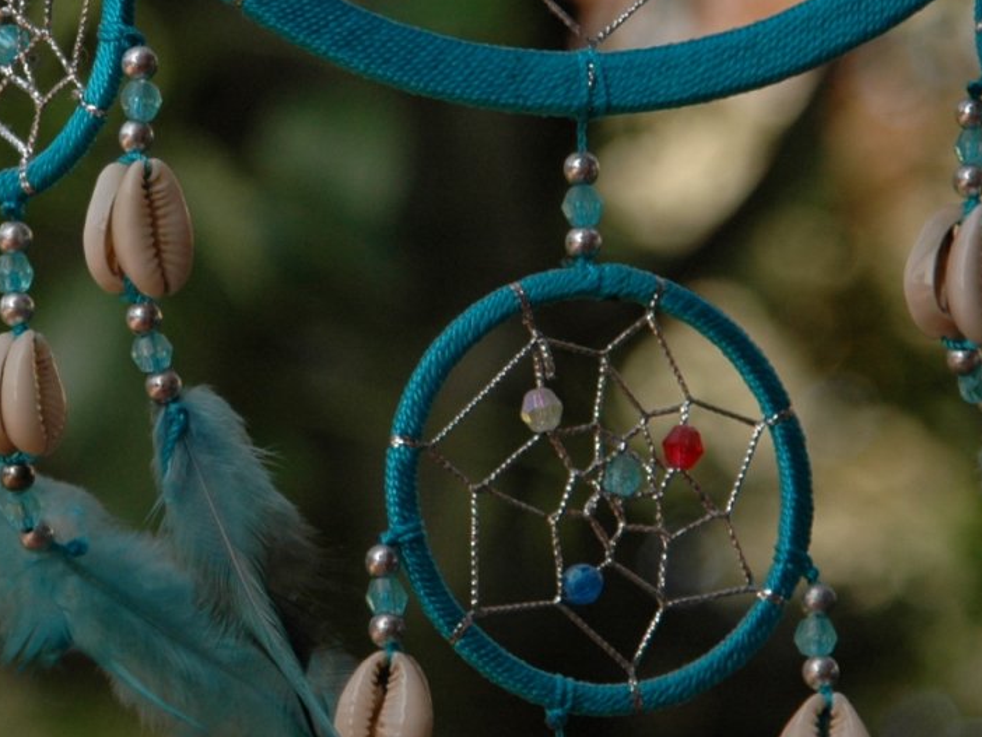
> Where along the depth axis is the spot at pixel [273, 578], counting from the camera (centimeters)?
Roughly 51.1 cm from the viewpoint.
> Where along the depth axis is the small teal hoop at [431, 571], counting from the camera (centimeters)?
Roughly 49.8 cm from the viewpoint.
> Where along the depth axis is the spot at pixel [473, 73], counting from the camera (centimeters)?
Roughly 49.6 cm from the viewpoint.
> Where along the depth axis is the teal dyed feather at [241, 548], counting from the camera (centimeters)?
Roughly 50.5 cm from the viewpoint.
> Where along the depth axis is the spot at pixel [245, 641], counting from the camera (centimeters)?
Roughly 51.1 cm from the viewpoint.
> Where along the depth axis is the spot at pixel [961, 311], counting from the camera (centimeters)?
Roughly 48.3 cm from the viewpoint.
